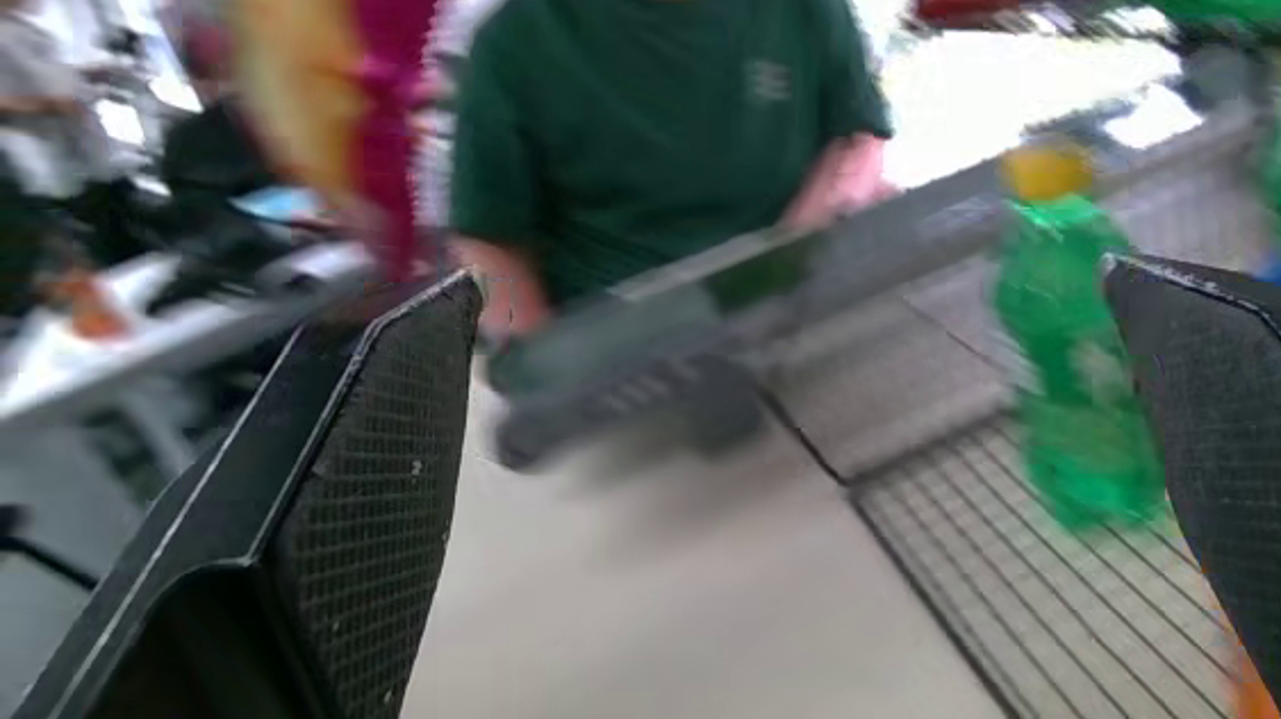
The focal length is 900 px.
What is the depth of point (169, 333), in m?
1.057
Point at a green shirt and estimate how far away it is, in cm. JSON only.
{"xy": [633, 130], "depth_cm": 86.2}
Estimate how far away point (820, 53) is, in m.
0.905
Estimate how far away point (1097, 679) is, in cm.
31.5
